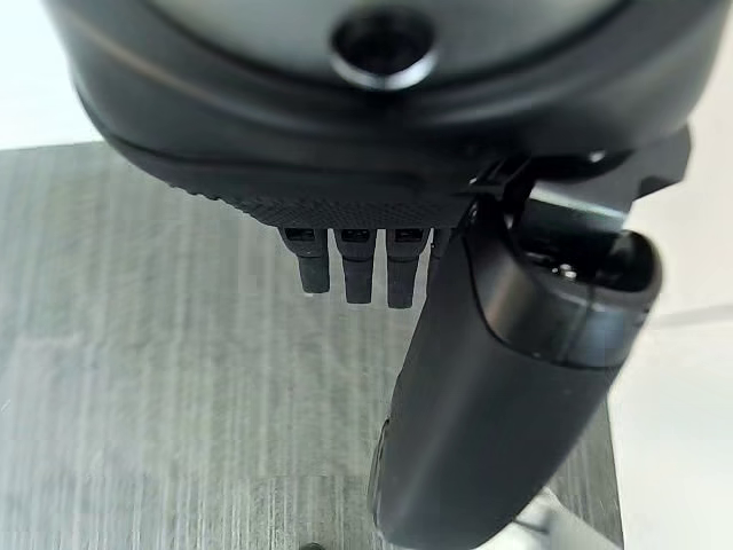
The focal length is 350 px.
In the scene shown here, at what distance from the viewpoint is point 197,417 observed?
571 millimetres

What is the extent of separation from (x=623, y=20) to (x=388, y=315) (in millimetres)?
563

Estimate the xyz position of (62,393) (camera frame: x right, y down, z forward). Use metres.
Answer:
(-0.540, 0.176, 0.583)

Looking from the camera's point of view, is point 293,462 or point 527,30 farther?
point 293,462

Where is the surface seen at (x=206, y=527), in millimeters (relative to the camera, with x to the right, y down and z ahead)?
(-279, 378, 551)

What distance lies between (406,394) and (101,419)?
0.709 meters

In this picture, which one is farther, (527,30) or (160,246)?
(160,246)

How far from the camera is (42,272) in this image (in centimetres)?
61.6

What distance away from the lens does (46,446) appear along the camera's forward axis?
0.572 meters

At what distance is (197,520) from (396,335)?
43.1cm

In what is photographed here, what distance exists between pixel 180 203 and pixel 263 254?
187mm

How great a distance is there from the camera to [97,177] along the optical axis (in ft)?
2.127

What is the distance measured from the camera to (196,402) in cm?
57.5

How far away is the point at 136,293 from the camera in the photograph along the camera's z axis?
604mm

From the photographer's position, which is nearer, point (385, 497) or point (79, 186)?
point (385, 497)

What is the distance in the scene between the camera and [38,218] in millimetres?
635

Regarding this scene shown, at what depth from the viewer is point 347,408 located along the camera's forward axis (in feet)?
1.899

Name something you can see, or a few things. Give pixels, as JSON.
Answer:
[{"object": "dark wood-grain floor", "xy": [172, 377]}]
